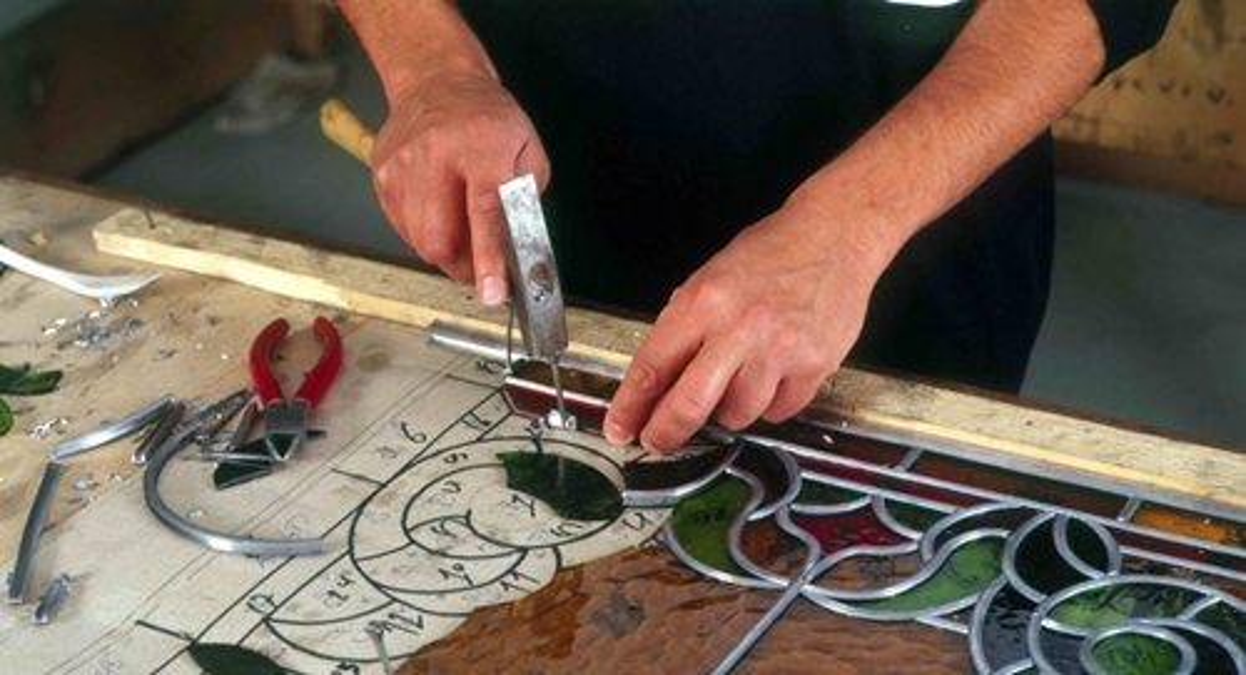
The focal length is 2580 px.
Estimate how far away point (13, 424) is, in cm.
144.5
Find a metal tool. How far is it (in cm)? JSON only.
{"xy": [534, 285], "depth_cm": 137.5}
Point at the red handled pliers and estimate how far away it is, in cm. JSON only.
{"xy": [307, 394], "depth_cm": 143.4}
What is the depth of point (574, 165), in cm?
169.0
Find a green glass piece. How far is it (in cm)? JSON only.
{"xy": [950, 579], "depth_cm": 128.3}
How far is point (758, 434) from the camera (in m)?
1.388
